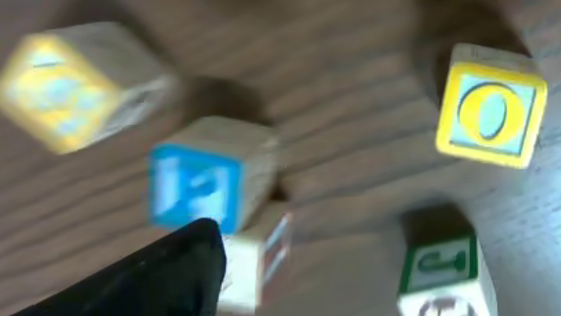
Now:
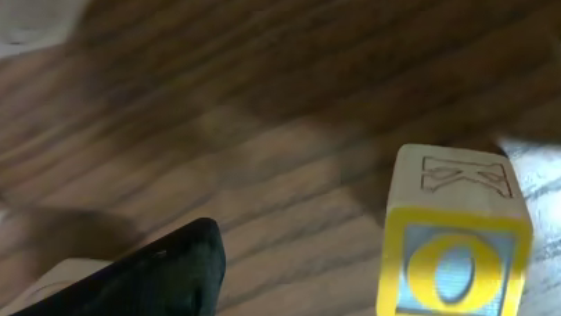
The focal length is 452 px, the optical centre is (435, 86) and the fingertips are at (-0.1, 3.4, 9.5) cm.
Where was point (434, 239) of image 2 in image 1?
[480, 87]
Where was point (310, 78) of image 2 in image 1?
out of view
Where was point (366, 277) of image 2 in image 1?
[420, 146]
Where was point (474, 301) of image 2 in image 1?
[503, 138]
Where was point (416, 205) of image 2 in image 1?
[469, 63]
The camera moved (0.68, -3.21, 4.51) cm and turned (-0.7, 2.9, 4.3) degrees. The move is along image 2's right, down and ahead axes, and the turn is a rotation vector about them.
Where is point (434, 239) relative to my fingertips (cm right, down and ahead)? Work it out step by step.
Same point in image 1: (480, 87)
Lens distortion: small
With the camera's turn undone = (480, 87) rotated by (0.7, -2.9, -4.3) degrees = (457, 79)
Shift in y = 79 - 239 = -160 px
Pixels from centre = 79 - 86 = -7 px
Depth = (focal length * move down - pixels from centre * move ahead) / shift = (452 * (-3.21) - (-7) * 4.51) / (-160) = (-1450.92 - (-31.57)) / (-160) = -1419.35 / (-160) = 8.9 cm
Right of the camera = (x - centre x) * depth / focal length = (434 - 435) * 8.9 / 452 = 0.0 cm
Down from the camera = (y - centre y) * depth / focal length = (239 - 86) * 8.9 / 452 = 3.0 cm
Offset = (right, down, depth) - fingertips = (0.0, 3.0, 8.9) - (-0.1, 3.4, 9.5) = (0.1, -0.4, -0.6) cm
Would the fingertips close on that exact spot? yes
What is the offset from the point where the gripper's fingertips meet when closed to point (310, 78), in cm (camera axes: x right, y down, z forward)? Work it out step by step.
Same point in image 1: out of view, so can't triangulate
Depth by eye: about 11.2 cm
Right of the camera = (x - centre x) * depth / focal length = (310 - 435) * 11.2 / 452 = -3.1 cm
Down from the camera = (y - centre y) * depth / focal length = (78 - 86) * 11.2 / 452 = -0.2 cm
Offset = (right, down, depth) - fingertips = (-3.1, -0.2, 11.2) - (-0.1, 3.4, 9.5) = (-3.0, -3.6, 1.7) cm
Would the fingertips close on that exact spot? no
